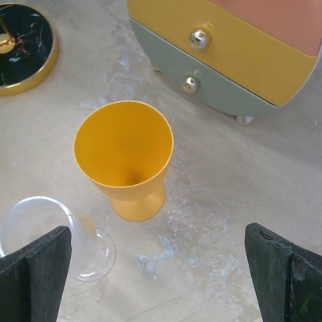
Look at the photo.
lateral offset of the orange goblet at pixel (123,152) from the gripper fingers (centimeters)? Left 3.7 centimetres.
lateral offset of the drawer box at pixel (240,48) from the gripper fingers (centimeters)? Right 8.5 centimetres.
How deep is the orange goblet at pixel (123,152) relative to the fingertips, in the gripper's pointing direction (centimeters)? 16.6 centimetres.
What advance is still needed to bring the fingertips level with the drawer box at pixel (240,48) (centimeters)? 23.2 centimetres.
